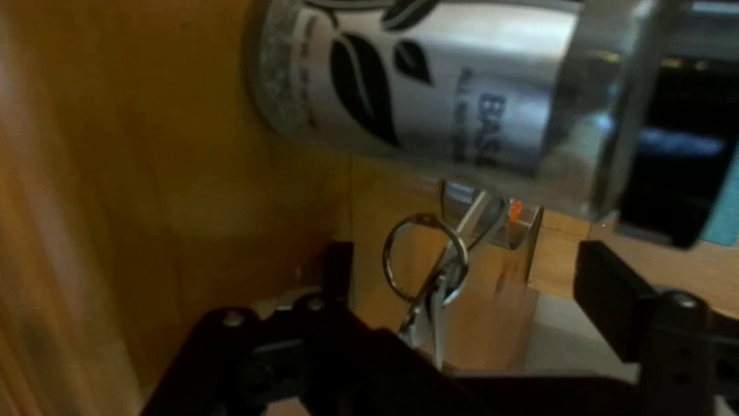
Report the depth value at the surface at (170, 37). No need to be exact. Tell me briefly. Estimated at 9 cm.
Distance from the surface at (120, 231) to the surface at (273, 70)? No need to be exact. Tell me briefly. Approximately 4 cm.
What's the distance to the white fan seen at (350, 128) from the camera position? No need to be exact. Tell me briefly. I don't see the white fan anywhere in the frame.
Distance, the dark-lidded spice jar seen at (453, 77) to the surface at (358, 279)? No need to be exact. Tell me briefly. Somewhere around 11 cm.
